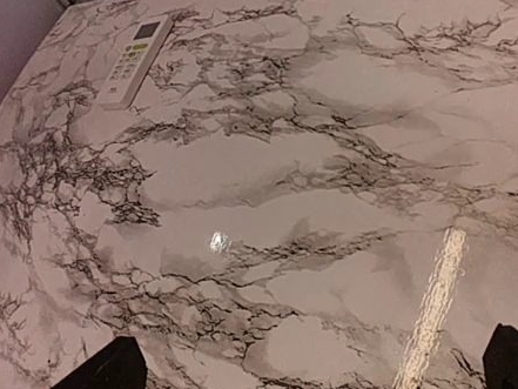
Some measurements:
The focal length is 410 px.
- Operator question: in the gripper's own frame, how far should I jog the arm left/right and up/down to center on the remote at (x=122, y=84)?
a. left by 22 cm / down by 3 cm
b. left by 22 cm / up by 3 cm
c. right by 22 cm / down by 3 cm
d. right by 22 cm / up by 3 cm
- a
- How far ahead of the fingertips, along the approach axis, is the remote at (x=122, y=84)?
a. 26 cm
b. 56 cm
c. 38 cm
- c
